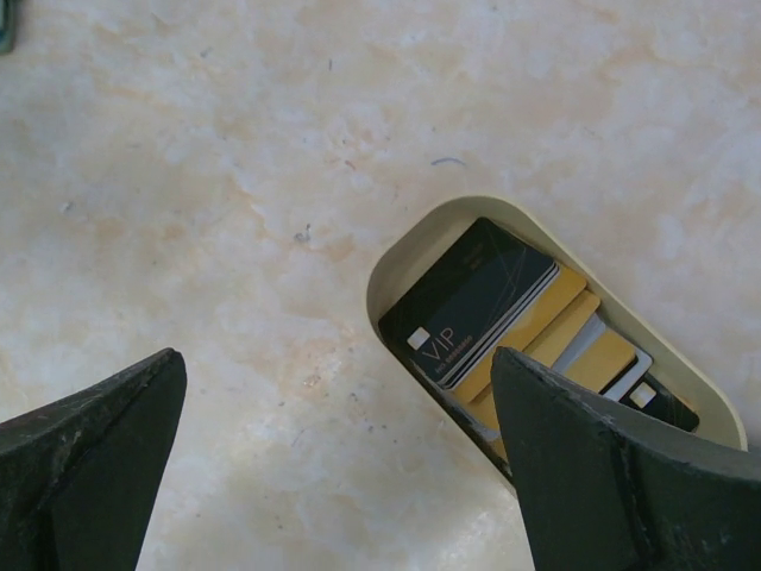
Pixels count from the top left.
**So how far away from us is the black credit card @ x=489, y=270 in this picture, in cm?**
27.1

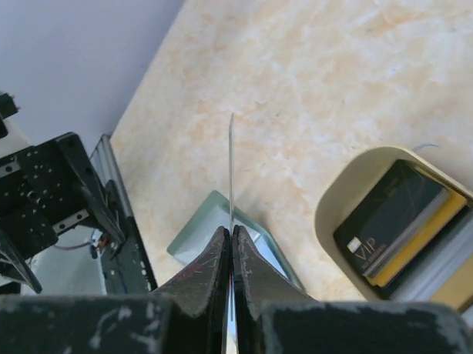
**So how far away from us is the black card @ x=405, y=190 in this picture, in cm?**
24.9

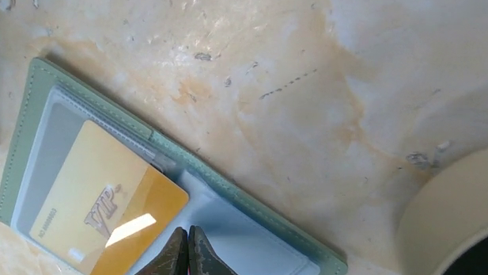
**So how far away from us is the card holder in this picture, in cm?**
15.4

